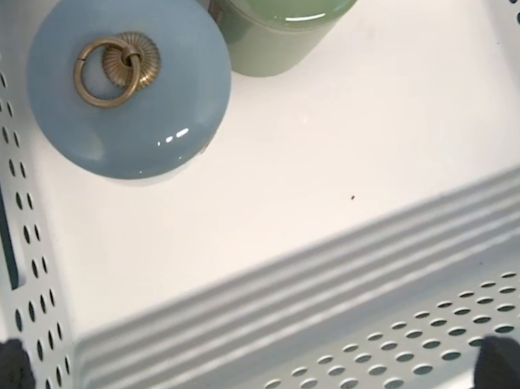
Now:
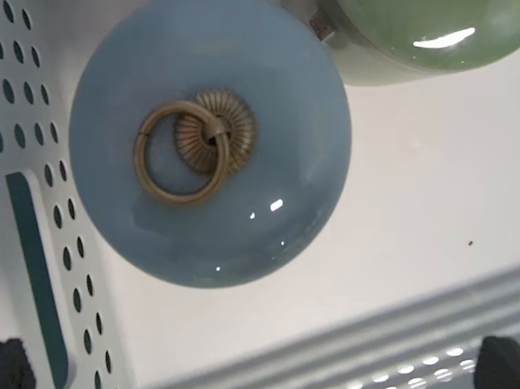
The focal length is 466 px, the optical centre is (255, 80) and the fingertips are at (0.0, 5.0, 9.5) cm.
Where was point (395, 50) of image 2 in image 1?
[258, 15]
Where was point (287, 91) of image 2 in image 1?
[181, 36]
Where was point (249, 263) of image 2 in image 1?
[159, 154]
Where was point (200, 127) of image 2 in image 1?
[120, 54]
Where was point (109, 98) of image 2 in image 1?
[56, 41]
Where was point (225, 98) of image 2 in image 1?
[137, 37]
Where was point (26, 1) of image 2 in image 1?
out of view
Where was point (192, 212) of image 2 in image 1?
[115, 113]
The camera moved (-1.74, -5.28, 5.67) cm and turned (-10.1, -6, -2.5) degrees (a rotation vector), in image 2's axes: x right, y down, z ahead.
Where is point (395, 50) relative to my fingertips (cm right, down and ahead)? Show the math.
Same point in image 1: (258, 15)
Lens distortion: small
With the camera's turn undone = (258, 15) rotated by (10.1, 6, 2.5) degrees = (313, -71)
Parallax in y = -71 - 50 = -121 px
Pixels from centre = -71 - 80 = -151 px
Depth = (focal length × move down - pixels from centre × move ahead) / parallax = (466 × (-5.28) - (-151) × 5.67) / (-121) = (-2460.48 - (-856.17)) / (-121) = -1604.31 / (-121) = 13.3 cm
Right of the camera = (x - centre x) × depth / focal length = (395 - 255) × 13.3 / 466 = 4.0 cm
Down from the camera = (y - centre y) × depth / focal length = (50 - 80) × 13.3 / 466 = -0.9 cm
From the fingertips = (right, down, depth) - fingertips = (4.0, -0.9, 13.3) - (0.0, 5.0, 9.5) = (4.0, -5.9, 3.8) cm
Between the fingers? no
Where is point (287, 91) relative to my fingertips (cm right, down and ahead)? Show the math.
Same point in image 1: (181, 36)
Lens distortion: small
With the camera's turn undone = (181, 36) rotated by (10.1, 6, 2.5) degrees = (233, -50)
Parallax in y = -50 - 91 = -141 px
Pixels from centre = -50 - 80 = -130 px
Depth = (focal length × move down - pixels from centre × move ahead) / parallax = (466 × (-5.28) - (-130) × 5.67) / (-141) = (-2460.48 - (-737.1)) / (-141) = -1723.38 / (-141) = 12.2 cm
Right of the camera = (x - centre x) × depth / focal length = (287 - 255) × 12.2 / 466 = 0.8 cm
Down from the camera = (y - centre y) × depth / focal length = (91 - 80) × 12.2 / 466 = 0.3 cm
From the fingertips = (right, down, depth) - fingertips = (0.8, 0.3, 12.2) - (0.0, 5.0, 9.5) = (0.8, -4.7, 2.7) cm
Between the fingers? no
